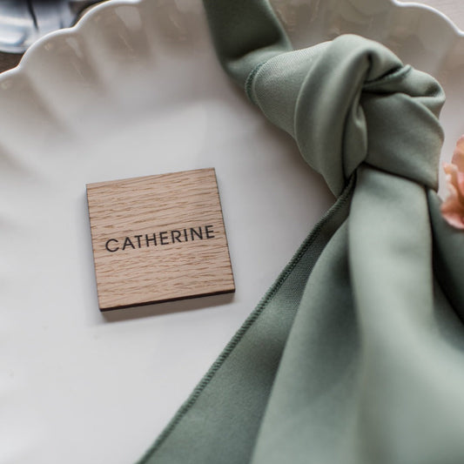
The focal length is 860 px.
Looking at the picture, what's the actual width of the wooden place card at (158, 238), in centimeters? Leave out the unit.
5.0
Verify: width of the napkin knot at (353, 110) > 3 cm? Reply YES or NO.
YES
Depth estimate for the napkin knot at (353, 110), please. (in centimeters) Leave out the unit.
29.7
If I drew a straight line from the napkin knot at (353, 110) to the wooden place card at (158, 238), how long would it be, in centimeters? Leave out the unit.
8.7
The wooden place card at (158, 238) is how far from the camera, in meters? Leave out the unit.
0.324
